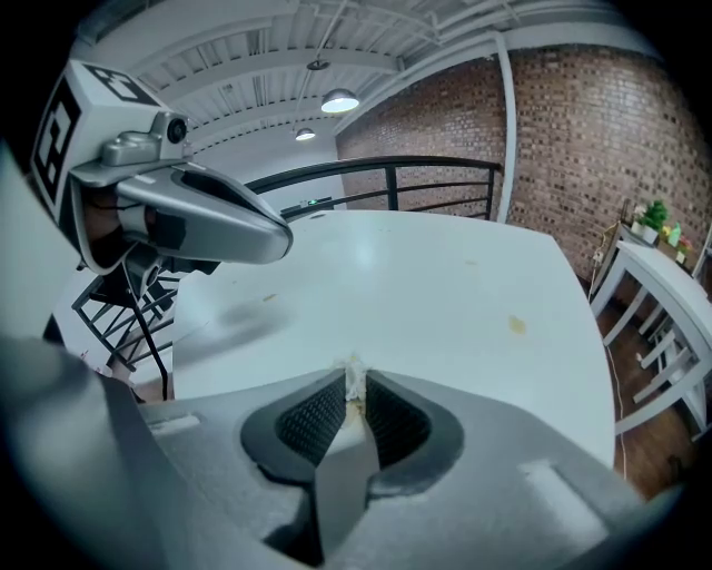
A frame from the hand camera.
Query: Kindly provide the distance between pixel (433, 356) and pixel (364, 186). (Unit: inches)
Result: approx 202.5 inches
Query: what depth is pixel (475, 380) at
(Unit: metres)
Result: Around 0.092 metres.
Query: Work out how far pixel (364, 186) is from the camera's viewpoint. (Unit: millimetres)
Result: Pixel (364, 186) sits about 4323 millimetres away.
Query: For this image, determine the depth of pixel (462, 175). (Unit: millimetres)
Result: 1816 millimetres or so.
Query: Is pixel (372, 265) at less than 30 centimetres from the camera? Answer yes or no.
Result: Yes
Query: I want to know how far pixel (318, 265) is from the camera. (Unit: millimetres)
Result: 261 millimetres from the camera.
